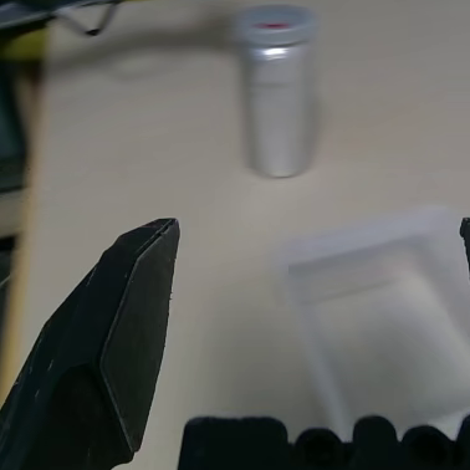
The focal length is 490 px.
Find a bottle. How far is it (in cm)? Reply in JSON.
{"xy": [277, 90], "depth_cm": 33.2}
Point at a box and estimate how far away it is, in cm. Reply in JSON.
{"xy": [388, 307], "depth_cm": 26.5}
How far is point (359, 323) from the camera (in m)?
0.26
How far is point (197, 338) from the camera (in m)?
0.25
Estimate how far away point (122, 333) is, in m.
0.08
